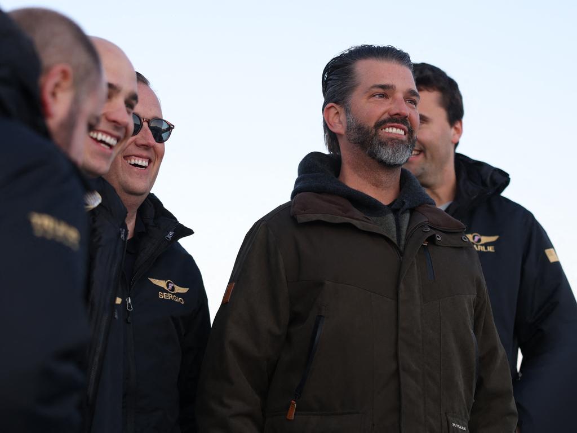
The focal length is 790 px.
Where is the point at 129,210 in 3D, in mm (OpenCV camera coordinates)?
(-953, -35, 4715)

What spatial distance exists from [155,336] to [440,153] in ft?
9.80

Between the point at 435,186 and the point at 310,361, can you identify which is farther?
the point at 435,186

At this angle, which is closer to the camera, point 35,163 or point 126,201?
point 35,163

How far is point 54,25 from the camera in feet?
7.42

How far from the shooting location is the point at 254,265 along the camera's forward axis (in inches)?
172

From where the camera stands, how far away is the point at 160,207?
4.92 meters

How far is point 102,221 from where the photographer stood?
10.1ft

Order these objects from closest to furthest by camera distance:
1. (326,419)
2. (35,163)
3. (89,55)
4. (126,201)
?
(35,163) < (89,55) < (326,419) < (126,201)

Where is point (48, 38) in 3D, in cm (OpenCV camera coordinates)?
(-67, -50, 221)

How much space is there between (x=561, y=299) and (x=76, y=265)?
172 inches

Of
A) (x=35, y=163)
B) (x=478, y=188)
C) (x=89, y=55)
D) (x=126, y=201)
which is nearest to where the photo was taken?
(x=35, y=163)

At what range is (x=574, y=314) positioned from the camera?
555 centimetres

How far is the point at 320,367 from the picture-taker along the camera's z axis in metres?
4.03

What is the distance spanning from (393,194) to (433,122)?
170 centimetres

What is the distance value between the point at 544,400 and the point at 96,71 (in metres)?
4.17

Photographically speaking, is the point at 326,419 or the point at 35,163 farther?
the point at 326,419

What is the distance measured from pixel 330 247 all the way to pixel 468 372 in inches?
41.5

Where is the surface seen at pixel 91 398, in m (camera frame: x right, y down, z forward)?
(-0.73, 0.67, 2.90)

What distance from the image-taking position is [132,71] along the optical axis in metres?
3.49

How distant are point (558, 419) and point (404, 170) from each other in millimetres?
2029

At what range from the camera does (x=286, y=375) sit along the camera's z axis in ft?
13.5

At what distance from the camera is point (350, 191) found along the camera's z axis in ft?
14.9
